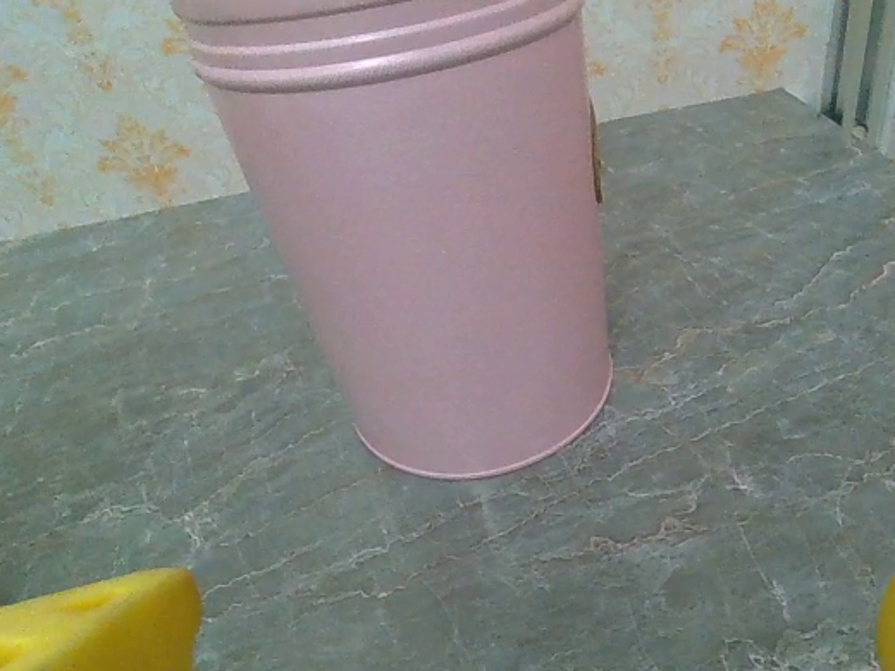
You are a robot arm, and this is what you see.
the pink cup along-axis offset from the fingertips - 96 mm
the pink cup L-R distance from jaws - 32 mm to the left
